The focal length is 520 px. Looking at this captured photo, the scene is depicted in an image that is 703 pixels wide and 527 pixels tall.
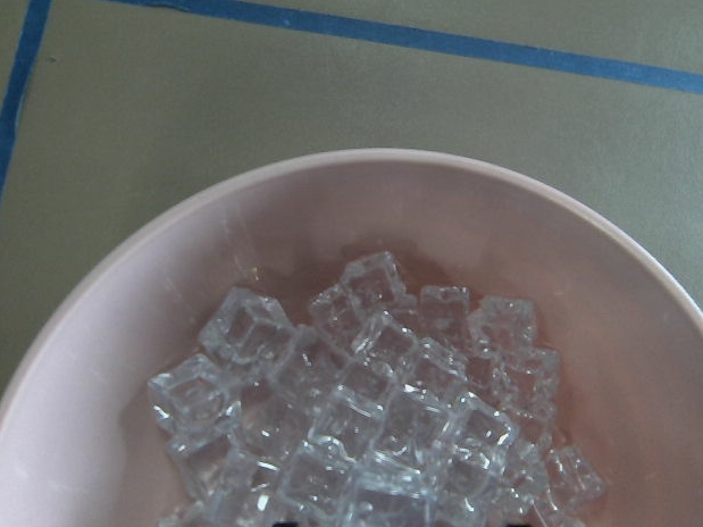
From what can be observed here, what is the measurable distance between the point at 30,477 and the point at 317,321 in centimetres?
9.8

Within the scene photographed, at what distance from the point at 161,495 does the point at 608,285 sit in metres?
0.17

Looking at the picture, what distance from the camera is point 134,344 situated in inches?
6.47

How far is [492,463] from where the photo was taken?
18.3 centimetres

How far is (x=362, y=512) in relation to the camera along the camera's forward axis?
0.16m

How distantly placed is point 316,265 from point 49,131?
5.65 inches

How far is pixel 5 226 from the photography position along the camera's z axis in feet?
0.76

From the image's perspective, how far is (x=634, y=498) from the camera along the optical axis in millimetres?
175

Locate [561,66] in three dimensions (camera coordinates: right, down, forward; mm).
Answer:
(101, -95, 252)

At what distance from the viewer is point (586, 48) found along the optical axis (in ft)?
0.83

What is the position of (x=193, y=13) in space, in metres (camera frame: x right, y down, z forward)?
(-0.074, -0.117, 0.247)

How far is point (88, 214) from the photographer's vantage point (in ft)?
0.76

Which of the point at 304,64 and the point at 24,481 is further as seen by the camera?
the point at 304,64

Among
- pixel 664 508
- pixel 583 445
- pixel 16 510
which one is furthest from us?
pixel 583 445

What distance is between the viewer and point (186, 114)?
0.24m

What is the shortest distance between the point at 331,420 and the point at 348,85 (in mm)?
152

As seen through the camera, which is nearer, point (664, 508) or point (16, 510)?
point (16, 510)

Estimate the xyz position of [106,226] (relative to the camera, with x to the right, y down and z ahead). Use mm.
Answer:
(-108, -16, 232)

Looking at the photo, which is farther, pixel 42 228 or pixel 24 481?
pixel 42 228

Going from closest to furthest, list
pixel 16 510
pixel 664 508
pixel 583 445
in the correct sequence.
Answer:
1. pixel 16 510
2. pixel 664 508
3. pixel 583 445

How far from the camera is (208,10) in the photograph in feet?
0.81

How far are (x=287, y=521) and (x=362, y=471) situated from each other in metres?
0.03

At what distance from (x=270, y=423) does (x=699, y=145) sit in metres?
0.23
